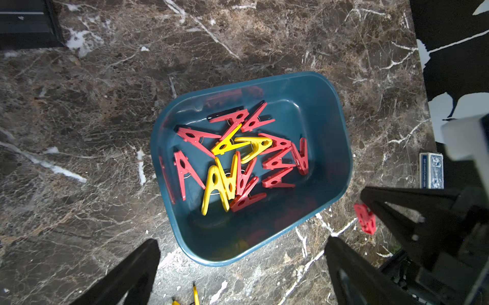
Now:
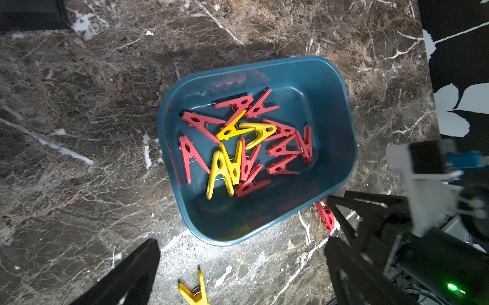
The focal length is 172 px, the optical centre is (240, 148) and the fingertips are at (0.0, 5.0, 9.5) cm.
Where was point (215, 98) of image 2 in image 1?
[211, 112]
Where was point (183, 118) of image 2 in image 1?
[178, 134]
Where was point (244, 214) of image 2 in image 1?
[240, 229]
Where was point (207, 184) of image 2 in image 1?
[203, 200]
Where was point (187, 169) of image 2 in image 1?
[182, 184]
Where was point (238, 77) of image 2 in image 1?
[233, 92]
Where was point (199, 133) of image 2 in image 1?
[194, 149]
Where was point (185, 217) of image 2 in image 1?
[178, 236]
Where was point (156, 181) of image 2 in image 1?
[150, 197]
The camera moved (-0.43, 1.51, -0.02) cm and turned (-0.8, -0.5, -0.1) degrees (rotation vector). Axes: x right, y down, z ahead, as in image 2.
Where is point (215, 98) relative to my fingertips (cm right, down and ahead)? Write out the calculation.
Same point in image 1: (211, 112)
Lens distortion: small
Corrected for the turn = (211, 112) rotated by (0.8, 0.5, 0.1) degrees = (213, 109)
Shift in y = 109 - 98 = 11 px
Pixels from centre = 109 - 148 = -39 px
Depth = (focal length × move down - pixels from centre × move ahead) / shift = (172 × 1.51 - (-39) × (-0.02)) / 11 = (259.72 - 0.78) / 11 = 258.94 / 11 = 23.5 cm
Right of the camera ≈ -3.3 cm
Down from the camera ≈ -6.4 cm
From the fingertips = (right, down, depth) - fingertips = (-3.3, -6.4, 23.5) - (0.0, 5.0, 9.5) = (-3.3, -11.4, 14.0) cm
Between the fingers? no
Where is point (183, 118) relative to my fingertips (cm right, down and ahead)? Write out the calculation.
Same point in image 1: (178, 134)
Lens distortion: small, but non-square pixels can throw off triangulation
Depth by eye ≈ 21.1 cm
Right of the camera ≈ -7.0 cm
Down from the camera ≈ -3.4 cm
From the fingertips = (right, down, depth) - fingertips = (-7.0, -3.4, 21.1) - (0.0, 5.0, 9.5) = (-7.0, -8.4, 11.6) cm
Between the fingers? no
